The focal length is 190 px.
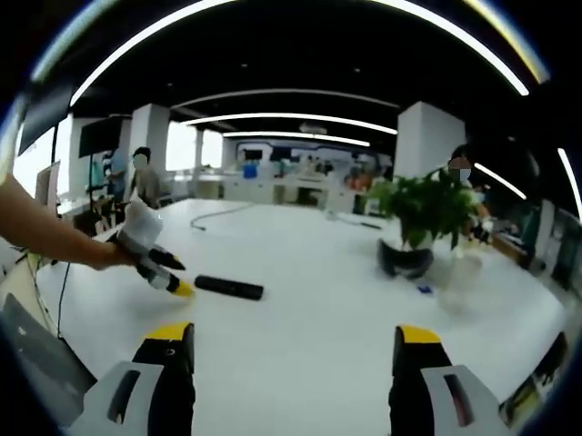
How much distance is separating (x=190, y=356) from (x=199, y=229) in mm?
690

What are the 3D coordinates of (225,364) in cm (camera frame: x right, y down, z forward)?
(-9.1, 18.0, 20.9)

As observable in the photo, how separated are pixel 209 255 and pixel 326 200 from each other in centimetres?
233.8

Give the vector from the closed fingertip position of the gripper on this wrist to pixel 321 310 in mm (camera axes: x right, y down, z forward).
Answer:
(45, 90, 215)

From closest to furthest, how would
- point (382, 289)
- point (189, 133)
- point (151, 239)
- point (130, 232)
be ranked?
point (130, 232) → point (151, 239) → point (382, 289) → point (189, 133)

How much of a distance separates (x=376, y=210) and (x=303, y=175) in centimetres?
156.5

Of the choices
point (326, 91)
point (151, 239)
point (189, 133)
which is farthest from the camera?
point (189, 133)

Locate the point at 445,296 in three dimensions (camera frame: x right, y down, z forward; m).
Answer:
(0.402, 0.165, 0.368)

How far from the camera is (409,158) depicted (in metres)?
2.425

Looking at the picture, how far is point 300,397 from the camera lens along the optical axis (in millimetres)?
174

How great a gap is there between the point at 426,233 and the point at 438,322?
0.799 feet

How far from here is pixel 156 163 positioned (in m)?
2.916

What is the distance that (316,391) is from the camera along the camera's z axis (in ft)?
0.598

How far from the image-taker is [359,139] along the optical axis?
4.020 metres

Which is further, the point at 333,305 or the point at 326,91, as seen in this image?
the point at 326,91

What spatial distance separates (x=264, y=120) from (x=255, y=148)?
0.790 metres

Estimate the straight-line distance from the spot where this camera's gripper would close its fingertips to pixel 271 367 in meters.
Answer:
0.161

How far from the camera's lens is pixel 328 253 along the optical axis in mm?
584

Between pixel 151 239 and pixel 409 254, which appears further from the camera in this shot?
pixel 409 254

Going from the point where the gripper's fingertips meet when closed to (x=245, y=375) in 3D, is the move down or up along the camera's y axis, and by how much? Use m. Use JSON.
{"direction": "down", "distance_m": 0.132}

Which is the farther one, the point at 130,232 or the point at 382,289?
the point at 382,289

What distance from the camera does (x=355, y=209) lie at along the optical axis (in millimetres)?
2573

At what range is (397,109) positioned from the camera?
2.553m

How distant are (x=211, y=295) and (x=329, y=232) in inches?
21.69

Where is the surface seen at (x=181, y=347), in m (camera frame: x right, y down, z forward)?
(-0.054, 0.056, 0.071)

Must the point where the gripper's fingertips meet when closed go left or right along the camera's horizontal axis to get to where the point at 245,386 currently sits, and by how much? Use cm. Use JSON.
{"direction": "left", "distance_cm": 6.9}

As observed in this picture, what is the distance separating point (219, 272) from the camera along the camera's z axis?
0.431 m
